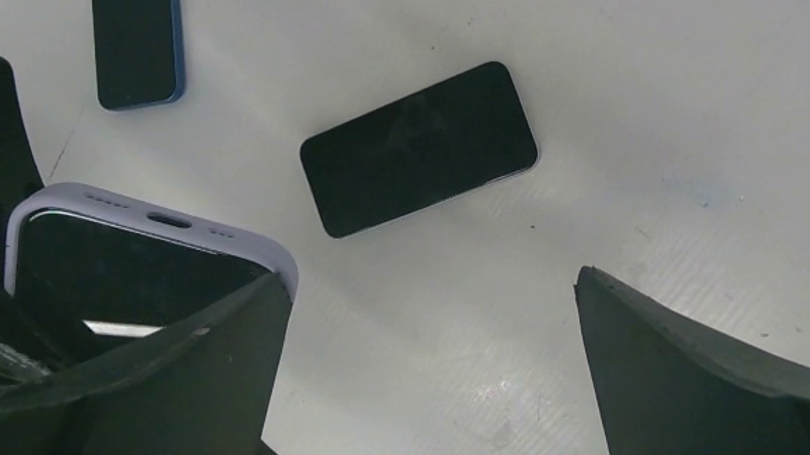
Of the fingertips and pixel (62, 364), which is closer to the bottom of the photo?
pixel (62, 364)
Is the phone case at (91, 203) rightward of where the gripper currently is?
no
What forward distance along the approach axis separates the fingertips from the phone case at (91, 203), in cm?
1.4 cm
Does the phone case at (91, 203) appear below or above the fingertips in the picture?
above
